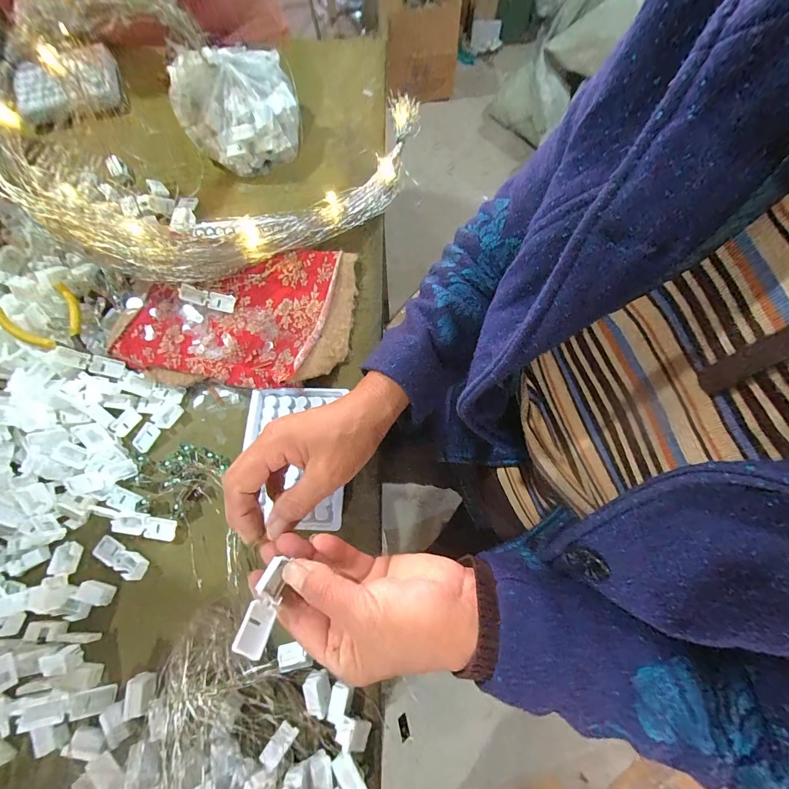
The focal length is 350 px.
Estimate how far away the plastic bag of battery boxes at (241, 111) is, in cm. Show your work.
Edge pixels: (173, 111), (300, 111)
Actual size ≈ 15.9 cm
Size in pixels = 300 - 173 = 127 px
Depth = focal length * actual size / size in pixels = 350 * 15.9 / 127 = 43.8 cm
